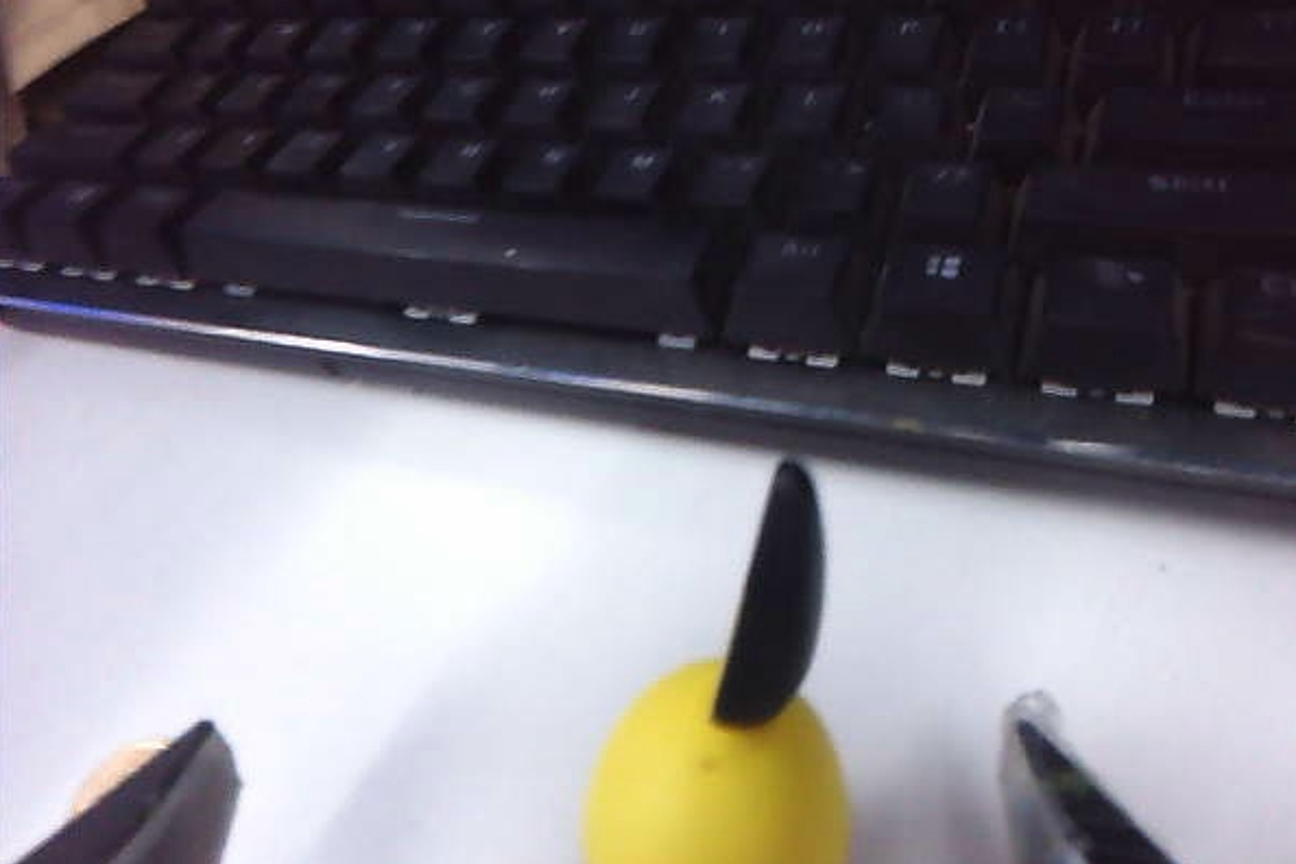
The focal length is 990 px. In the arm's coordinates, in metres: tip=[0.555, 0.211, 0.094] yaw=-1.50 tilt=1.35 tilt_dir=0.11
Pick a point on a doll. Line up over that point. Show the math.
Doll: pixel (716, 775)
Spot straight below the gripper: (632, 767)
Gap right in the image ≈ 0.009 m
Gap up in the image ≈ -0.002 m
Image right, in the arm's axes = (cos(yaw), sin(yaw)) = (cos(-1.50), sin(-1.50)) = (0.071, -0.997)
Image up, in the arm's axes = (-sin(yaw), cos(yaw)) = (0.997, 0.071)
Move = gap right × image right + gap up × image up = 0.009 × (0.071, -0.997) + (-0.002) × (0.997, 0.071) = (-0.001, -0.009) m
New position = tip + move = (0.555, 0.211) + (-0.001, -0.009) = (0.554, 0.202) m
Length of the move = √((-0.001)² + (-0.009)²) = 0.009 m
Already lined up (within 0.02 m)? 0.009 < 0.02, so yes
